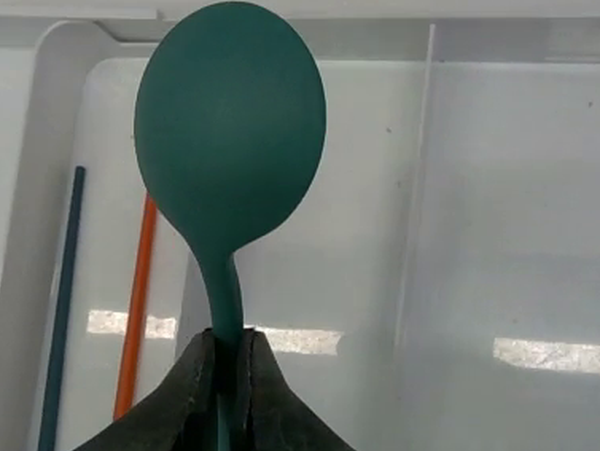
> What is the direct line distance between the spot at [164, 450] and the teal spoon located at [231, 118]?
62 mm
> Does the spot at [328, 105] fall at a range of less than 120 mm from the camera?
nope
> More than 100 mm between the camera and the spot at [454, 396]?
yep
> the depth at the teal spoon located at [231, 118]?
116 mm
